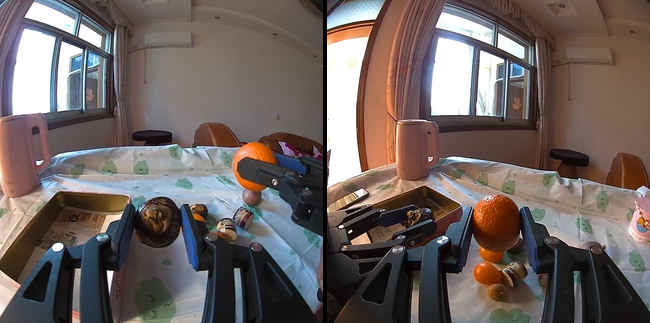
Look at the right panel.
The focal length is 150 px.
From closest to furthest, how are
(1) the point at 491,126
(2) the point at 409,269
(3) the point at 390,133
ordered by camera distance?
(2) the point at 409,269, (3) the point at 390,133, (1) the point at 491,126

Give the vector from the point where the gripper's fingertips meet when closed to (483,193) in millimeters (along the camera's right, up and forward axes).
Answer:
(-22, -49, 310)

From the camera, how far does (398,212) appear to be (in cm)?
15.4

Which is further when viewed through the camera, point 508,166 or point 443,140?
point 443,140

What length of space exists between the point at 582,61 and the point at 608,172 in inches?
71.20

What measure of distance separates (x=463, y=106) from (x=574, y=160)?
150.5cm

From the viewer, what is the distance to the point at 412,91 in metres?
0.973

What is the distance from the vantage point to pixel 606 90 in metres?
1.616

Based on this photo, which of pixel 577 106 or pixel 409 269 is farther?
pixel 577 106

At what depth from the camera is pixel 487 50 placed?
1.496 metres

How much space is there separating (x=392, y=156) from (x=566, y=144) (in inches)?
95.31

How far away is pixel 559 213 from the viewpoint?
34.6 centimetres

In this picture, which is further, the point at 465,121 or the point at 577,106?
the point at 577,106

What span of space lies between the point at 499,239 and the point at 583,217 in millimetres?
338

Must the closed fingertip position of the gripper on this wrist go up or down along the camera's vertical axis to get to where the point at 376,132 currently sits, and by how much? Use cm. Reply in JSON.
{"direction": "up", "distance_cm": 28.2}

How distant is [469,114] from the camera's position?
159.4cm

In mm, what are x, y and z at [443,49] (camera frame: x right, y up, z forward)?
(-467, 1125, 1180)

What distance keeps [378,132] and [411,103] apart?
339 mm

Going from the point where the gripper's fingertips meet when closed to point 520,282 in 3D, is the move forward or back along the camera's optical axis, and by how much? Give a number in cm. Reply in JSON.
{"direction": "forward", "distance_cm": 4.3}

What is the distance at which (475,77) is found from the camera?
1485 mm

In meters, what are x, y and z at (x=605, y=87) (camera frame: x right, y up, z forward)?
(1.756, 1.176, 1.613)

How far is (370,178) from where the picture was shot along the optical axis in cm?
44.7

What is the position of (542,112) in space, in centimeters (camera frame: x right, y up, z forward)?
(82.8, 76.8, 220.8)

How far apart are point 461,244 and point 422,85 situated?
134.8 cm

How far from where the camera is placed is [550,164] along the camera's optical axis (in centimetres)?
239.0

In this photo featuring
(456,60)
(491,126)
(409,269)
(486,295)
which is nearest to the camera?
(409,269)

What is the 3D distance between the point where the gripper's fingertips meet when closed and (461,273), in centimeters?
14.6
